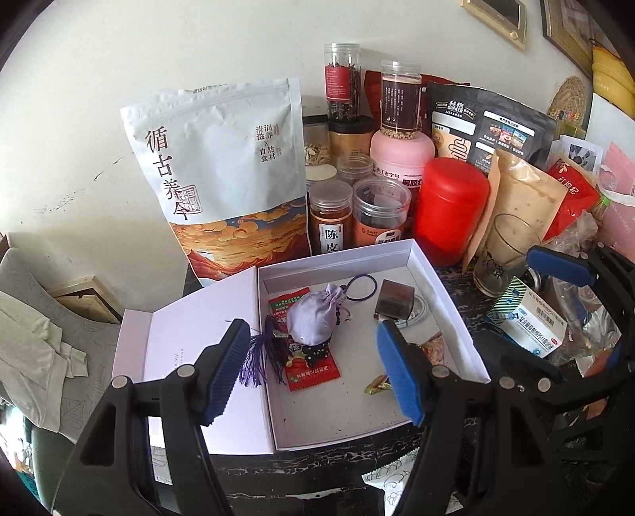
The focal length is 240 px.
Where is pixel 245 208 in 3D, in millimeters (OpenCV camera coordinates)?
(-77, -53, 264)

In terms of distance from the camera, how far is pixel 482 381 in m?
0.188

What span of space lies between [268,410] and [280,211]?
0.216m

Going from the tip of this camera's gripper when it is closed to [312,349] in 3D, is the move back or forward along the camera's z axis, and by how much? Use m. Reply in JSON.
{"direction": "forward", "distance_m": 0.123}

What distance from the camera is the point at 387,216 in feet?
1.018

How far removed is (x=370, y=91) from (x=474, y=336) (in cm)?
41.6

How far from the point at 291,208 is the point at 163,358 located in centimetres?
27.4

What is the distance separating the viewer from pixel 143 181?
1.312 feet

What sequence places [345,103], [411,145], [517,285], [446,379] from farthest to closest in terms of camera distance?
[345,103] > [411,145] > [517,285] > [446,379]

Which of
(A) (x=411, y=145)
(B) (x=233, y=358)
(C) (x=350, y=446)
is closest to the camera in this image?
(B) (x=233, y=358)

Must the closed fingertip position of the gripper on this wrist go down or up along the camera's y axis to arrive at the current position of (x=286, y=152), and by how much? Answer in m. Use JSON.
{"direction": "up", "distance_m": 0.144}

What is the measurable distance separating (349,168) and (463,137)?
0.652 ft

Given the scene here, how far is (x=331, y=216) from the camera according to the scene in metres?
0.319

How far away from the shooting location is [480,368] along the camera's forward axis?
0.639ft

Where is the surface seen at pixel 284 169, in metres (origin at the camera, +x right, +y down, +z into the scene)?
(-0.032, -0.093, 0.253)

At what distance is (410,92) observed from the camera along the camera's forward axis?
261mm

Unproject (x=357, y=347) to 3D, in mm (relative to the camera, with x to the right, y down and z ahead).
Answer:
(54, 113, 284)

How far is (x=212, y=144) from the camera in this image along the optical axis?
21.6cm

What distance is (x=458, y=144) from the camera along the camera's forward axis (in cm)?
31.5

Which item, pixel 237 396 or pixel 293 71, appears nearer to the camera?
pixel 237 396

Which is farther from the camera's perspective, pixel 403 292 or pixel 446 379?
pixel 403 292

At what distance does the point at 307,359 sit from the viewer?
0.825 feet

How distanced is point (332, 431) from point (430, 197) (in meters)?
0.316

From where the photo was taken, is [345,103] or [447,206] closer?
[447,206]

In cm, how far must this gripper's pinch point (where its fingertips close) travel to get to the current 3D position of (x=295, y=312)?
13.5

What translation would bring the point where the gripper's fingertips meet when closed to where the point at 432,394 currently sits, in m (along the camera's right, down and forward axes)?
(0.040, 0.012, -0.065)

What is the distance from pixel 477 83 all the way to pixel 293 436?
0.706 m
